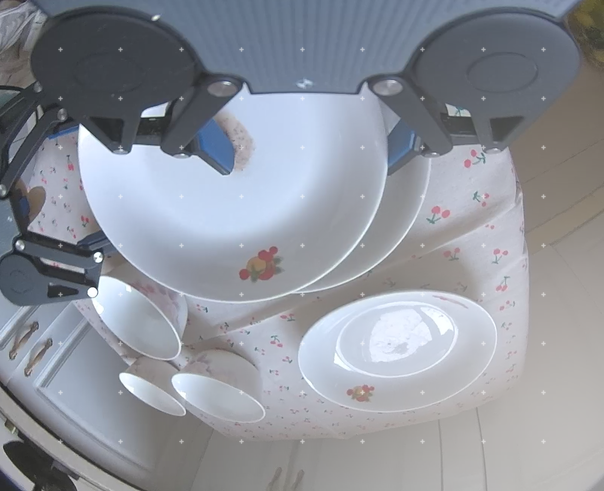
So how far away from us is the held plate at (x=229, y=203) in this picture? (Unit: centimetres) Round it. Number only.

17

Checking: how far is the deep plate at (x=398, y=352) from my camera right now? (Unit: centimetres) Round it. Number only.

25

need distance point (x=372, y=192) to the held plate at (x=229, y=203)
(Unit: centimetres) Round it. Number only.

9

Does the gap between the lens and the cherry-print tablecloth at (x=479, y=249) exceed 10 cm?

yes

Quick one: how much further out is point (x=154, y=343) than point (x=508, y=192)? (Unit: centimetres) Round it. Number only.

9

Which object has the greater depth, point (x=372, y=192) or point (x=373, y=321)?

point (x=373, y=321)

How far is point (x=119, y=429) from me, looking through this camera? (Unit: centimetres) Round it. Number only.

52

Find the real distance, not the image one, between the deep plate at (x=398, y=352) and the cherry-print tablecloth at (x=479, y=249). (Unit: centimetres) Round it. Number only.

13

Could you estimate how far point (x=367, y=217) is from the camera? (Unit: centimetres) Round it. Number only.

15

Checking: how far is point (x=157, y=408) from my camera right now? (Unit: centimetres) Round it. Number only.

34

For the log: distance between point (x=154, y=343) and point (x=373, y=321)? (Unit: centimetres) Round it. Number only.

22

